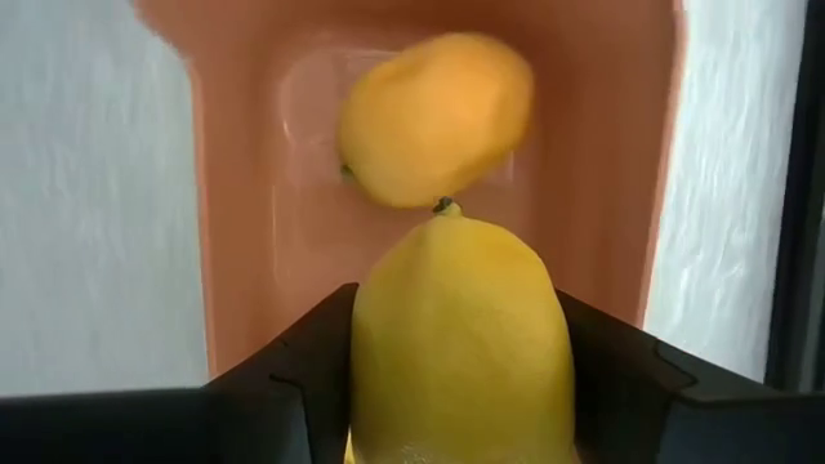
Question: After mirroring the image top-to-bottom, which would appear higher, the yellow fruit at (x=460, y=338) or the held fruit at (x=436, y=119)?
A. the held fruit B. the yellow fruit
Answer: B

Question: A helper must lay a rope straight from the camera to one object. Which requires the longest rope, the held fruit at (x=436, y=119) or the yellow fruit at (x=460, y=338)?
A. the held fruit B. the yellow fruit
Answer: A

